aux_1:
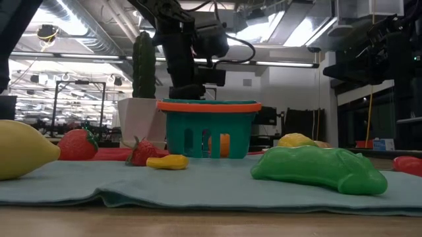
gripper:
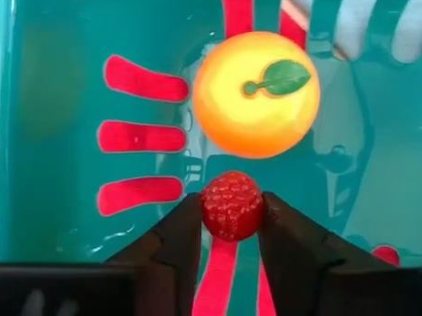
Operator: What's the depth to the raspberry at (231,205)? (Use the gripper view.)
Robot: 94 mm
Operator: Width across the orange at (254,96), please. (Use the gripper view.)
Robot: 48 mm
